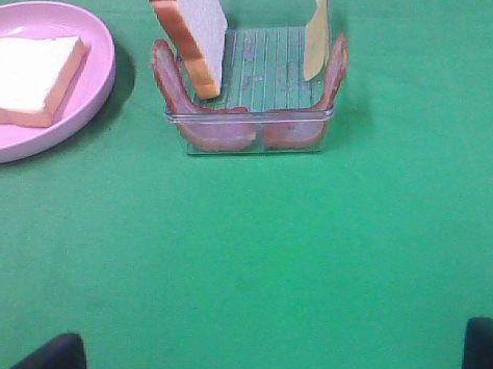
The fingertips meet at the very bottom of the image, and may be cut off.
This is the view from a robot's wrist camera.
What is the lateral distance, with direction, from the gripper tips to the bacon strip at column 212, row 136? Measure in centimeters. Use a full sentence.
The left/right gap between the gripper fingers and the bacon strip at column 212, row 136 measures 3.8 centimeters to the left.
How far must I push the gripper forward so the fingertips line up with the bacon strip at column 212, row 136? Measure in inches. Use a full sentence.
In the gripper's forward direction, the gap from the tips to the bacon strip at column 212, row 136 measures 12.5 inches.
